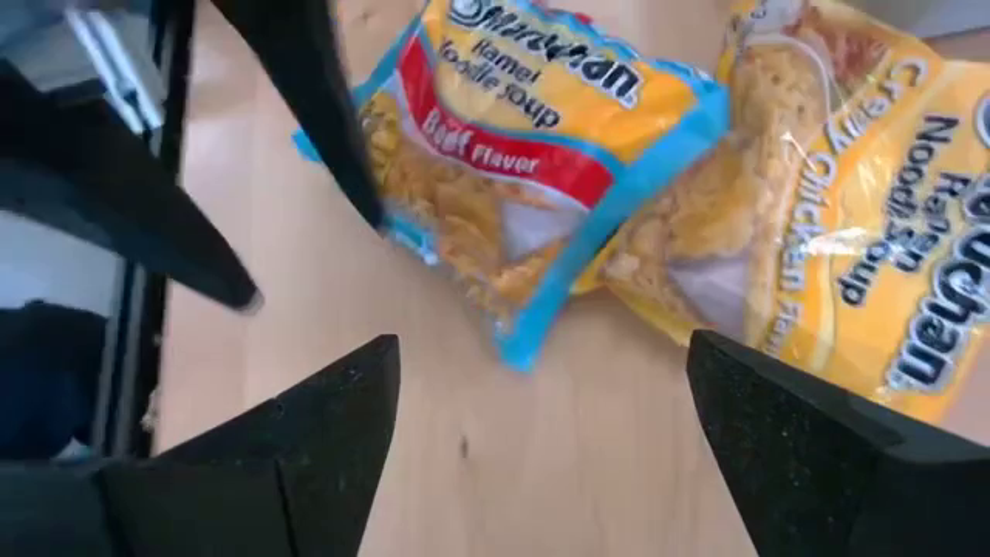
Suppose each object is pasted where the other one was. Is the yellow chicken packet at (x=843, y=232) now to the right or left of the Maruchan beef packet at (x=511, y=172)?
left
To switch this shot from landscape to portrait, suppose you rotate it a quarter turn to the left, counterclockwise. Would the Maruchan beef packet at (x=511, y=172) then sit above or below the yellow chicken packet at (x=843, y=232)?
below
